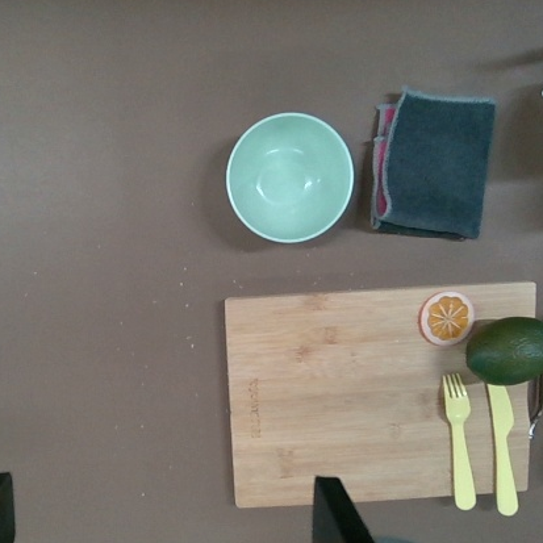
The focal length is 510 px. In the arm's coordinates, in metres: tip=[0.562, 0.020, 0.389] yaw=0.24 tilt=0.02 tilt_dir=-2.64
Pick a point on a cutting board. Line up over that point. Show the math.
Cutting board: at (334, 372)
Spot straight below the gripper: (195, 315)
Offset right in the picture ≈ 0.147 m
Offset up in the picture ≈ -0.063 m
Picture right, in the arm's axes = (cos(yaw), sin(yaw)) = (cos(0.24), sin(0.24)) = (0.971, 0.238)
Picture up, in the arm's axes = (-sin(yaw), cos(yaw)) = (-0.238, 0.971)
Move = offset right × picture right + offset up × picture up = 0.147 × (0.971, 0.238) + (-0.063) × (-0.238, 0.971) = (0.158, -0.026) m
Target = tip + move = (0.562, 0.020) + (0.158, -0.026) = (0.720, -0.006) m
Distance to move = √(0.158² + (-0.026)²) = 0.160 m
Lined up to begin with (within 0.02 m)? 0.160 ≥ 0.02, so no
